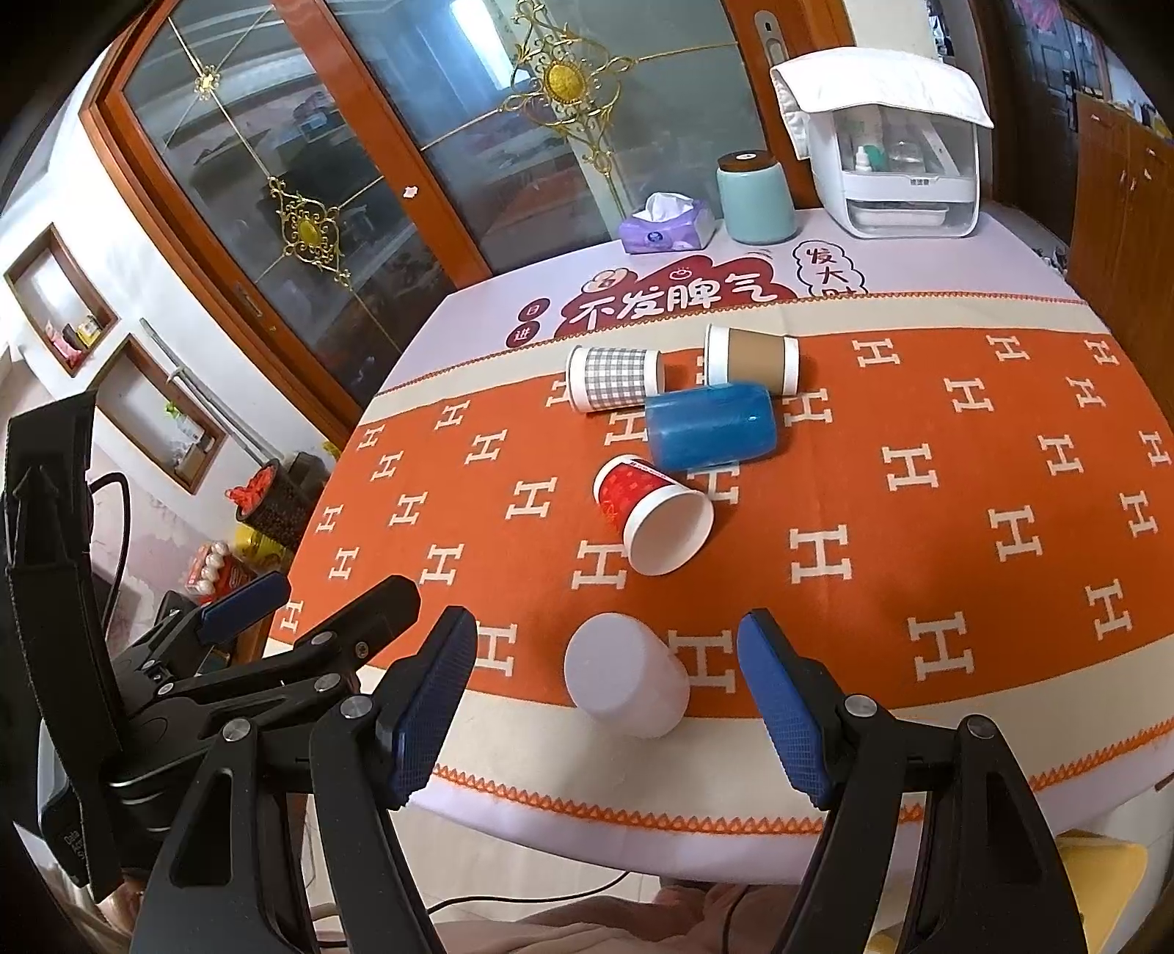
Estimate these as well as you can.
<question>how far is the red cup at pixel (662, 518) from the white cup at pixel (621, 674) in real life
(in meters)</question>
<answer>0.122 meters</answer>
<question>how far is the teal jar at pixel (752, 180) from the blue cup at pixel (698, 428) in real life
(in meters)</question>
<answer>0.452 meters</answer>
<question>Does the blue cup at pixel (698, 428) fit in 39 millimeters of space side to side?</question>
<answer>no</answer>
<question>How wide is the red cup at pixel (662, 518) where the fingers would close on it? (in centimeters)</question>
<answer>6.4 centimeters</answer>
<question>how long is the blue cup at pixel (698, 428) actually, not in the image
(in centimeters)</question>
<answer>10.4 centimeters</answer>
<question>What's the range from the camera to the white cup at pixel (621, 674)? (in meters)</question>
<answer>0.225 meters</answer>
